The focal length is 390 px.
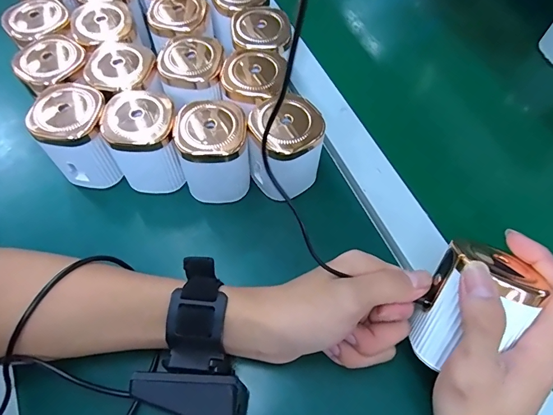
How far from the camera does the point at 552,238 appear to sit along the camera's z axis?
27.37 inches

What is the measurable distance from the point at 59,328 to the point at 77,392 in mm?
55

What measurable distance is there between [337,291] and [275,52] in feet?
0.747

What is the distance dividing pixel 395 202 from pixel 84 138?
10.32 inches

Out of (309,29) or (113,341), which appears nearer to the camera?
(113,341)

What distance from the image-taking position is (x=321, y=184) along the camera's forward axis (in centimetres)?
36.5

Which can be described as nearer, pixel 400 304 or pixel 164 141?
pixel 400 304

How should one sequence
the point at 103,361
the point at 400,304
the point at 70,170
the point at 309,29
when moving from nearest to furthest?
the point at 400,304 < the point at 103,361 < the point at 70,170 < the point at 309,29

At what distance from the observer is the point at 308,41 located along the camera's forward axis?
828 mm

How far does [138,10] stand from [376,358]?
38.5cm

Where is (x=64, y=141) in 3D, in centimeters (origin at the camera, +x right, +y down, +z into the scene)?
(-15.9, -4.9, 29.5)

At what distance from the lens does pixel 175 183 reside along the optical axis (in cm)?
34.8

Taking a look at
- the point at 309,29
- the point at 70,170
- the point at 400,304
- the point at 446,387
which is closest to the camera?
the point at 446,387

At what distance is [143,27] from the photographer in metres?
0.406

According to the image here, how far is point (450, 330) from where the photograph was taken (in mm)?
234

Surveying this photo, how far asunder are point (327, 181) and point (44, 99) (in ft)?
0.807

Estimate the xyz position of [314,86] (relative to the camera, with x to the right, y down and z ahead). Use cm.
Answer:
(3.9, -12.4, 40.3)

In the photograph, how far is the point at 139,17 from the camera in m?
0.399

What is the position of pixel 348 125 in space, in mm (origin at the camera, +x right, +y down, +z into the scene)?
(71, -81, 390)

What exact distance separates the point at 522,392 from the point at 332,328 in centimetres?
10.8

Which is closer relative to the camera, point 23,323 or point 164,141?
point 23,323

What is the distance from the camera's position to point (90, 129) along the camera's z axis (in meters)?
0.298

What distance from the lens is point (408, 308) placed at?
0.247 metres
